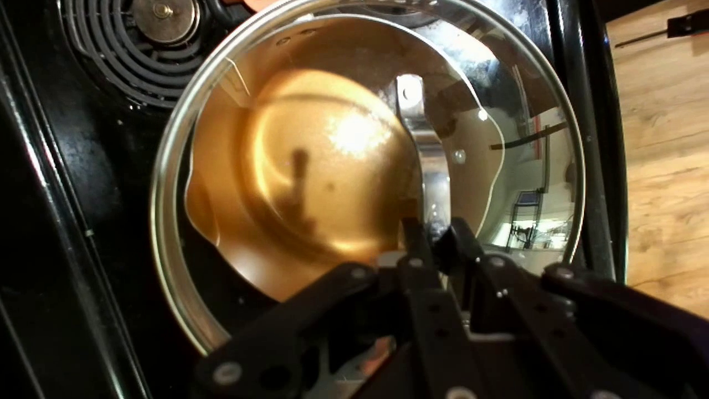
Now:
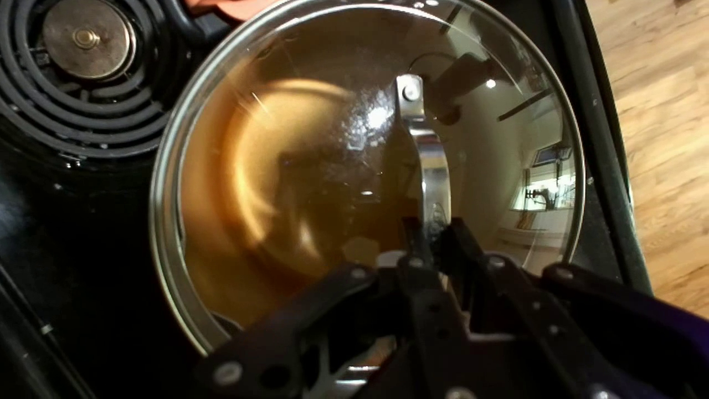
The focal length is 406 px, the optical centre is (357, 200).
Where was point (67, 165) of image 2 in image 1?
[130, 107]
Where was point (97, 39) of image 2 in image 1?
[171, 12]
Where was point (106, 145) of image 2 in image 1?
[163, 97]
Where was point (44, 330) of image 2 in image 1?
[87, 233]
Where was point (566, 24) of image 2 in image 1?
[573, 61]
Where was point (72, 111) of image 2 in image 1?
[142, 65]
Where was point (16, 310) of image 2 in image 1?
[71, 212]
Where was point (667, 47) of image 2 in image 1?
out of view
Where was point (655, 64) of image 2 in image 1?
out of view
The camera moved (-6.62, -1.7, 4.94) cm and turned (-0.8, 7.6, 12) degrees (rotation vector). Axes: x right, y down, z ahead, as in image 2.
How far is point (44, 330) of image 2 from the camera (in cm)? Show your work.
Same point in image 1: (87, 233)
Lens distortion: small
With the camera's turn undone = (87, 233) rotated by (0.8, -7.6, -12) degrees = (17, 298)
Disparity in y = 298 - 330 = -32 px
Pixels from centre = 298 - 200 = 98 px
Depth = (focal length · move down - pixels from centre · move ahead) / disparity = (406 · (-1.7) - 98 · 4.94) / (-32) = (-690.2 - 484.12) / (-32) = -1174.32 / (-32) = 36.7 cm
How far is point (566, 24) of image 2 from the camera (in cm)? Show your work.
Same point in image 1: (573, 61)
Lens distortion: small
With the camera's turn undone = (573, 61) rotated by (0.8, -7.6, -12) degrees = (478, 28)
Disparity in x = 478 - 566 = -88 px
Pixels from centre = 478 - 357 = 121 px
Depth = (focal length · move right - pixels from centre · move ahead) / disparity = (406 · (-6.62) - 121 · 4.94) / (-88) = (-2687.72 - 597.74) / (-88) = -3285.46 / (-88) = 37.3 cm
